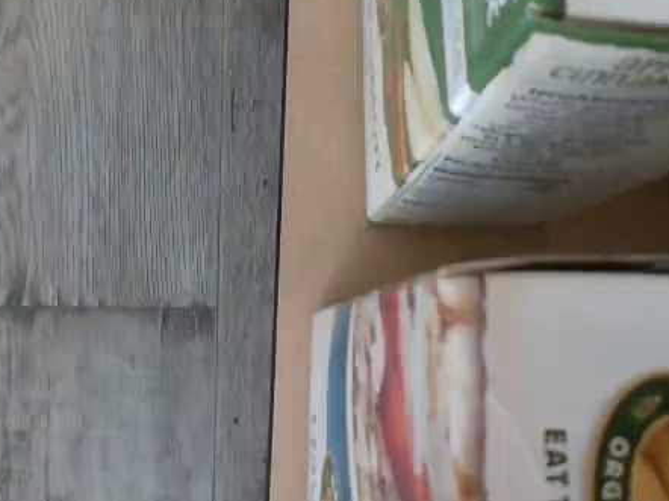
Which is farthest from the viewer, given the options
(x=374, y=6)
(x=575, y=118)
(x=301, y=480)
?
(x=301, y=480)

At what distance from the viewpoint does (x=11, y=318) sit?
1.264ft

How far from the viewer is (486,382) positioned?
0.11m

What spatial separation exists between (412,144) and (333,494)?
0.285 feet

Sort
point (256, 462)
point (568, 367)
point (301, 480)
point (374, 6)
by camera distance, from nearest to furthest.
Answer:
point (568, 367) → point (374, 6) → point (301, 480) → point (256, 462)

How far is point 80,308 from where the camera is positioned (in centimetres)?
38.6

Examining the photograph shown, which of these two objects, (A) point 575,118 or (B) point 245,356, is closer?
(A) point 575,118

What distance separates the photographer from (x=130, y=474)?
14.95 inches

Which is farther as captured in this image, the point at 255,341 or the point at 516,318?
the point at 255,341

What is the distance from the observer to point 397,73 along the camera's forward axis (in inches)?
8.50

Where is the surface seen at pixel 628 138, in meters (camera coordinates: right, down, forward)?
(0.054, -0.021, 0.164)

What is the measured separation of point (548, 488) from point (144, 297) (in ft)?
0.99

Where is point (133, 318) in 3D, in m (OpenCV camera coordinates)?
(-0.083, 0.028, 0.387)

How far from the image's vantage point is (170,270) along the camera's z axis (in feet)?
1.28

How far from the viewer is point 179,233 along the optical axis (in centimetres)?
39.1

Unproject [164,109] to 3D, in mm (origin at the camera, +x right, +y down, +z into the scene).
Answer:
(-72, -60, 397)

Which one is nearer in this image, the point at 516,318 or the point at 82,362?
the point at 516,318

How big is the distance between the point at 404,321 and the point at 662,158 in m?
0.07

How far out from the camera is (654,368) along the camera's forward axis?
0.11m

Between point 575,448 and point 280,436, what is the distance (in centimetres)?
21.0

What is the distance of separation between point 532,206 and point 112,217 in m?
0.20

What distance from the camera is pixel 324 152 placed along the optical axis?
31.6cm

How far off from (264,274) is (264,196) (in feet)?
0.11
